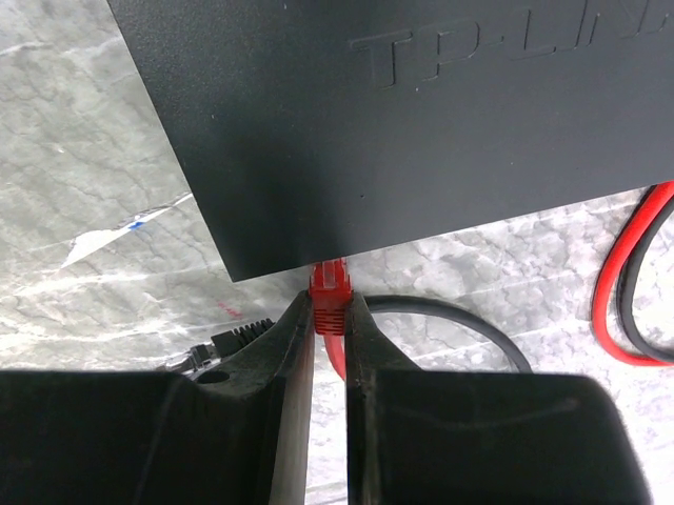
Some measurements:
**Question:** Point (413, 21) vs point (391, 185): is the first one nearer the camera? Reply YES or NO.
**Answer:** YES

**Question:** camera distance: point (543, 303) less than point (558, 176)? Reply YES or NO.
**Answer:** NO

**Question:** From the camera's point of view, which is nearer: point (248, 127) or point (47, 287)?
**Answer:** point (248, 127)

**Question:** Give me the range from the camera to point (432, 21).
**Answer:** 0.083 metres

